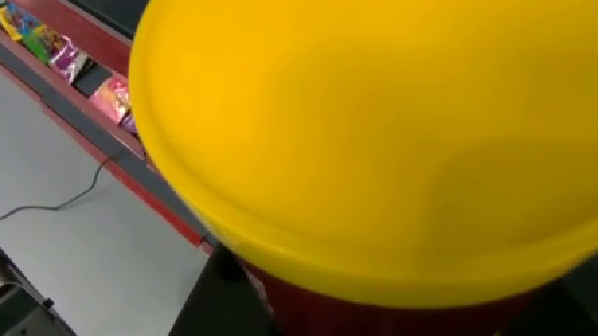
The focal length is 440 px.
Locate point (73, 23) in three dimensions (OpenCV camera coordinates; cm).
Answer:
(-22.9, -14.7, 46.1)

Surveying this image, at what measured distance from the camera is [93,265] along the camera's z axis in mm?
1328

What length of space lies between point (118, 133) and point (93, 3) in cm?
52.3

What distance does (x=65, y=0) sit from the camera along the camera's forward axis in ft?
1.485

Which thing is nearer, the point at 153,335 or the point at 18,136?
the point at 153,335

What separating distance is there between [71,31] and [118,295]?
98.1cm

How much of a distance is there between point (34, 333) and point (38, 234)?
1.086m

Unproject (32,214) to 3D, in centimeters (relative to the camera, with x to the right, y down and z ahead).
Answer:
(-84.4, 14.8, 145.4)

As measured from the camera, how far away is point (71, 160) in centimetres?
149.2

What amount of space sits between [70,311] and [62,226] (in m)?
0.271

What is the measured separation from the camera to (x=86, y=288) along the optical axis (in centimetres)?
130.2

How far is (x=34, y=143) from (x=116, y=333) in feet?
2.463

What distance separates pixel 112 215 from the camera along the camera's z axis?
1383 millimetres

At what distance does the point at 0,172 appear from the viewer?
1.536 metres

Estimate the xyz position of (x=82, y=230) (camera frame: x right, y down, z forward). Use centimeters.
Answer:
(-65.9, 19.2, 138.8)

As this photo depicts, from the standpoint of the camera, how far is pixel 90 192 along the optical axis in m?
1.436

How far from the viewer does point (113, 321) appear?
4.074 feet

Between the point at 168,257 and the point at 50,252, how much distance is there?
1.297ft

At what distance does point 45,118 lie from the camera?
1593mm
